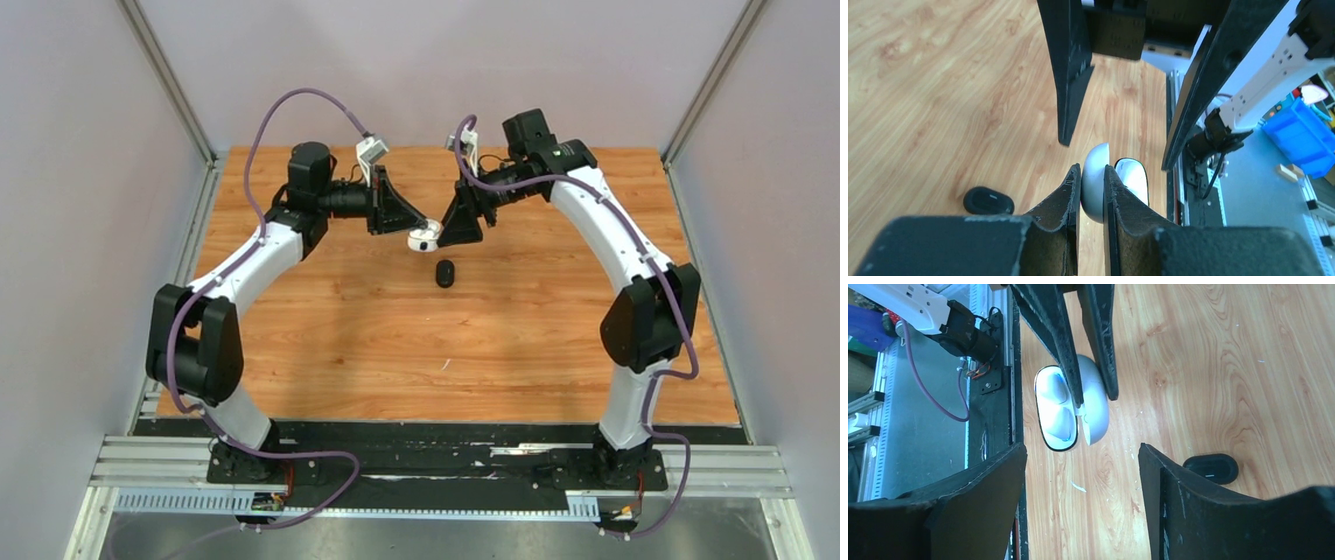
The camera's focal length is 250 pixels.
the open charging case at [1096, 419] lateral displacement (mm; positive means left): -10
